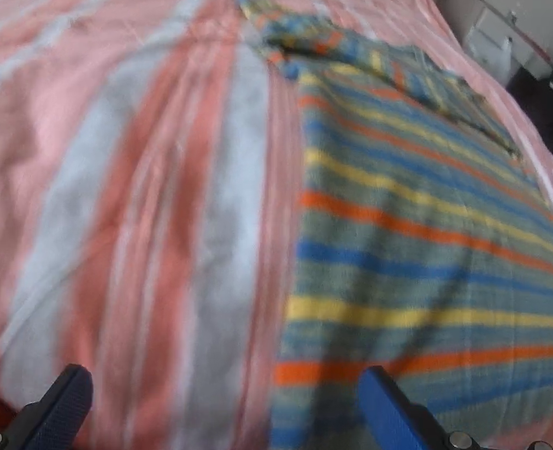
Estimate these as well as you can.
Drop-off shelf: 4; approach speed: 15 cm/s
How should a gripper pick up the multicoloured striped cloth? Pinch a fold or edge of the cloth gently and lift it slowly so it doesn't snag or drag the fabric beneath.
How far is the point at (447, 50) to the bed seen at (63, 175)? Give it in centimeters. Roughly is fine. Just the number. 84
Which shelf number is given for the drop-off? The drop-off shelf is number 4.
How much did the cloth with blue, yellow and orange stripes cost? The photo can't show what the cloth cost, so I can't tell.
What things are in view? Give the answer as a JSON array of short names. ["multicoloured striped cloth", "pink and white striped fabric", "gripper fingers"]
